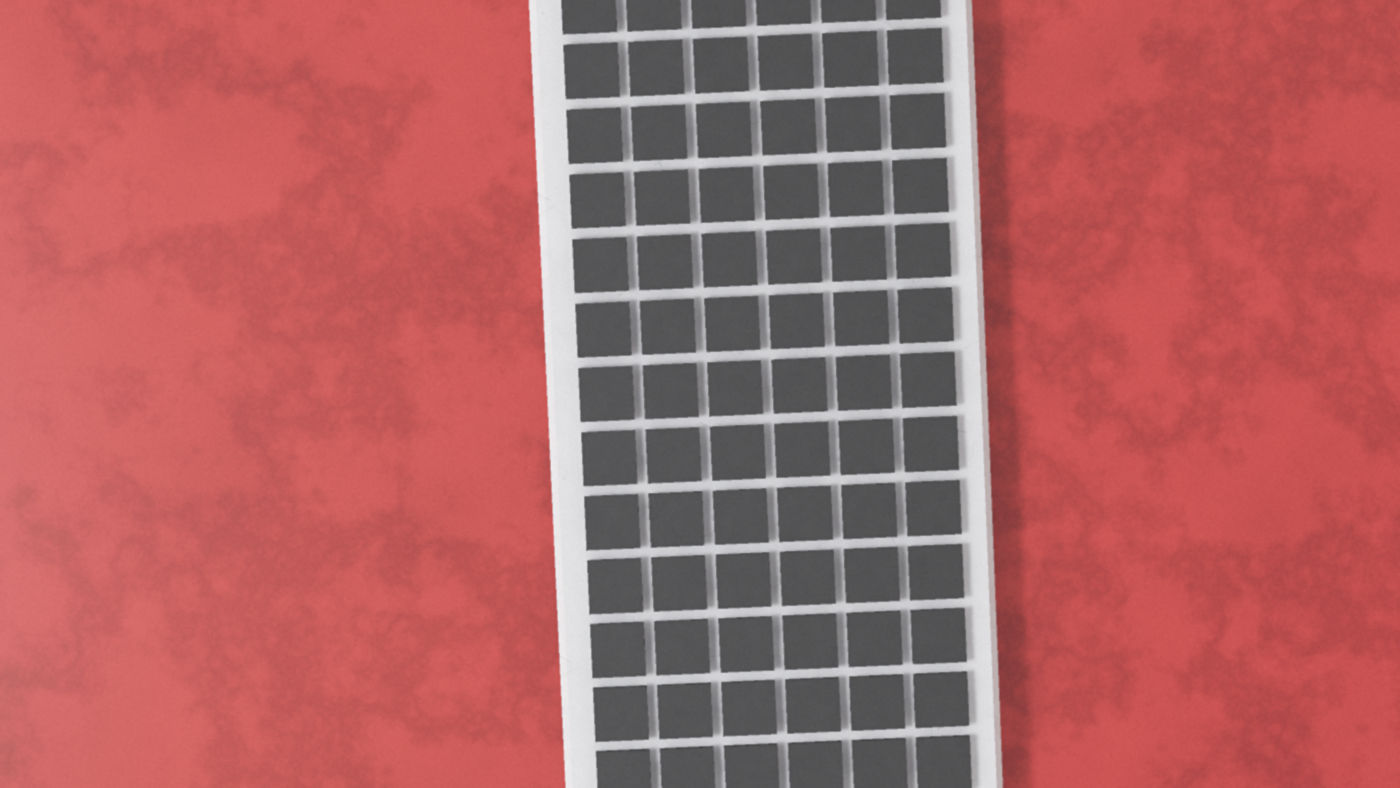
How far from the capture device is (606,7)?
0.882 metres

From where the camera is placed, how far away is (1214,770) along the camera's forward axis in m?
0.910

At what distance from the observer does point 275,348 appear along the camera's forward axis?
90.4 centimetres

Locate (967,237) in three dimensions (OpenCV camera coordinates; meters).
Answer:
(0.079, -0.046, 0.888)

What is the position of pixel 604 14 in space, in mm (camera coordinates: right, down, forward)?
(-28, -111, 882)

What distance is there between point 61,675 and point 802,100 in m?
0.282

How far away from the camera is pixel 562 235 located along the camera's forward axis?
0.888 m

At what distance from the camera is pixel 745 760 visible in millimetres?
893

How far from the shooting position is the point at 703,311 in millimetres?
889

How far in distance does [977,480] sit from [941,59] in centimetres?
12.4

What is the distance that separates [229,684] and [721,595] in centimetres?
15.2

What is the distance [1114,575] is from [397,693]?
0.219 m

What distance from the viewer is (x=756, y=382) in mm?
887

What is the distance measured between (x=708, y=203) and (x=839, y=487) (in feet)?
0.303

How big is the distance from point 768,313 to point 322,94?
14.9cm

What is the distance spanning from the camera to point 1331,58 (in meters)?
0.899

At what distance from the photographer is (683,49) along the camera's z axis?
0.886 metres

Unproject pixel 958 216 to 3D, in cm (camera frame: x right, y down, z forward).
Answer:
(7.6, -5.2, 88.8)
